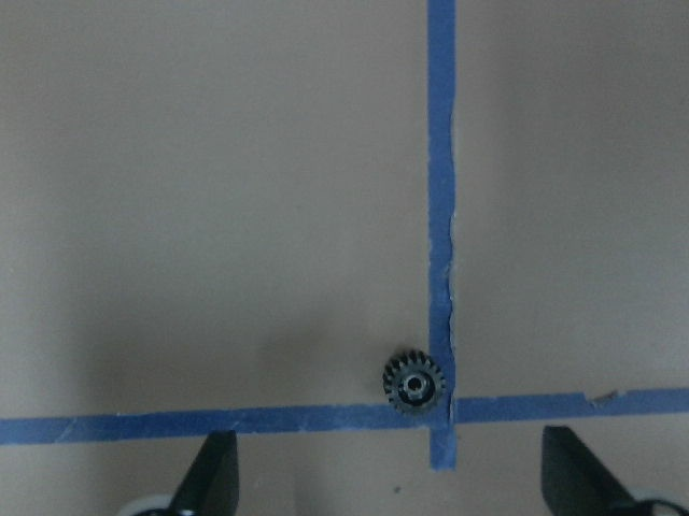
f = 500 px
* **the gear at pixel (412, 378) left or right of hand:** right
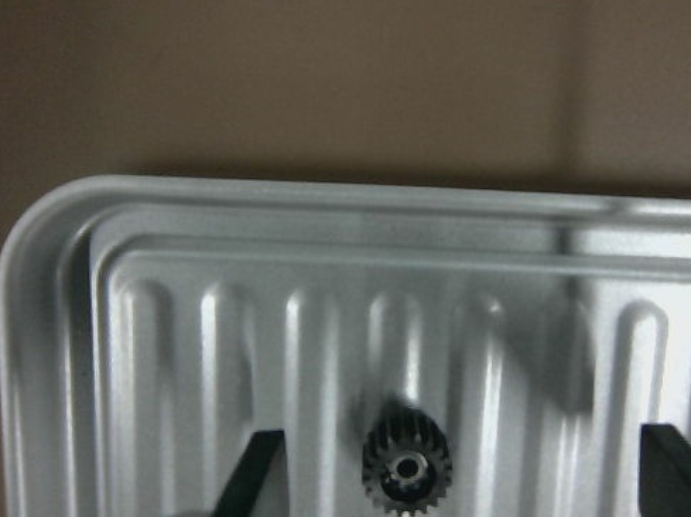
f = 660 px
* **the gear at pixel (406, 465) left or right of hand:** left
